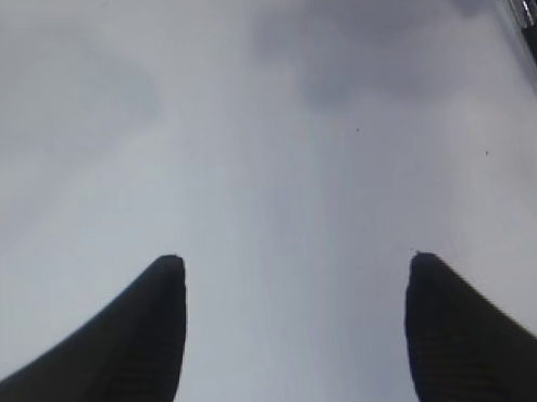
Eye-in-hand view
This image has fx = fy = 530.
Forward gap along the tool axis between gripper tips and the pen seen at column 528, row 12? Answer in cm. Close to 17.0 centimetres.
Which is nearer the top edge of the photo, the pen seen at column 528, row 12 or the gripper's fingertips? The pen seen at column 528, row 12 is closer to the top edge than the gripper's fingertips.
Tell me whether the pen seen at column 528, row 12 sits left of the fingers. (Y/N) N.
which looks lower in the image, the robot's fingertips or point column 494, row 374 In the image, point column 494, row 374 appears lower than the robot's fingertips.
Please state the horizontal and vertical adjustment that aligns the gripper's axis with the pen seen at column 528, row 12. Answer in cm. It's 11.5 centimetres to the right and 4.2 centimetres up in the gripper's frame.
